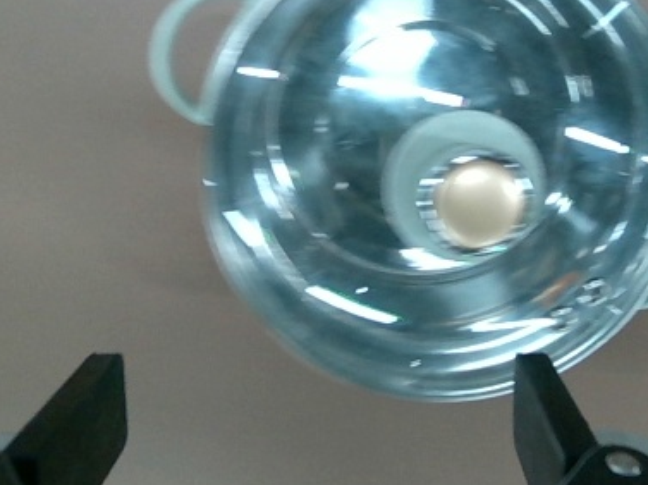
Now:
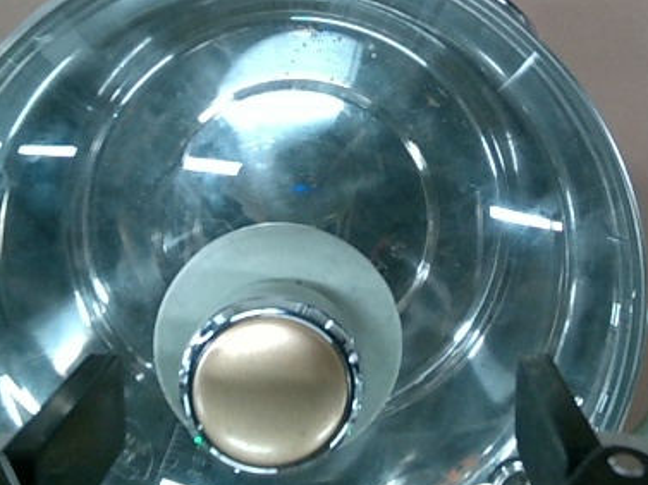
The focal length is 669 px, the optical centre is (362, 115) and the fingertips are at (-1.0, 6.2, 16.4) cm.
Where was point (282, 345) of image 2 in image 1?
[492, 176]
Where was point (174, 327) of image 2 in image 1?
[409, 172]
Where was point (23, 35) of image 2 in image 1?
out of view
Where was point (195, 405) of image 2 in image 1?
[434, 211]
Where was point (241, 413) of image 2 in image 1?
[467, 218]
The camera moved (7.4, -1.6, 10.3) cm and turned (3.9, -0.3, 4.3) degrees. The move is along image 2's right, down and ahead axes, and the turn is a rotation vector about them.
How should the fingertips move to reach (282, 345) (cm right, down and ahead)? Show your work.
Match in image 1: (492, 176)
Lens distortion: small
With the camera's turn undone = (492, 176) rotated by (-3.9, 0.3, -4.3) degrees = (503, 212)
Parallax in x = 503 − 282 = 221 px
Pixels from centre = 503 − 362 = 141 px
Depth = (focal length × move right − pixels from centre × move ahead) / parallax = (669 × 7.4 − 141 × 10.3) / 221 = (4950.6 − 1452.3) / 221 = 3498.3 / 221 = 15.8 cm
Right of the camera = (x − centre x) × depth / focal length = (282 − 362) × 15.8 / 669 = -1.9 cm
Down from the camera = (y − centre y) × depth / focal length = (345 − 115) × 15.8 / 669 = 5.4 cm
Offset = (right, down, depth) − fingertips = (-1.9, 5.4, 15.8) − (-1.0, 6.2, 16.4) = (-0.9, -0.8, -0.6) cm
If I closed now, would that point be between the fingertips? yes
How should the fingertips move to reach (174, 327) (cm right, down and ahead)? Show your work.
Match in image 1: (409, 172)
Lens distortion: small
With the camera's turn undone = (409, 172) rotated by (-3.9, 0.3, -4.3) degrees = (419, 214)
Parallax in x = 419 − 174 = 245 px
Pixels from centre = 419 − 362 = 57 px
Depth = (focal length × move right − pixels from centre × move ahead) / parallax = (669 × 7.4 − 57 × 10.3) / 245 = (4950.6 − 587.1) / 245 = 4363.5 / 245 = 17.8 cm
Right of the camera = (x − centre x) × depth / focal length = (174 − 362) × 17.8 / 669 = -5.0 cm
Down from the camera = (y − centre y) × depth / focal length = (327 − 115) × 17.8 / 669 = 5.6 cm
Offset = (right, down, depth) − fingertips = (-5.0, 5.6, 17.8) − (-1.0, 6.2, 16.4) = (-4.0, -0.6, 1.4) cm
If I closed now, would that point be between the fingertips? maybe
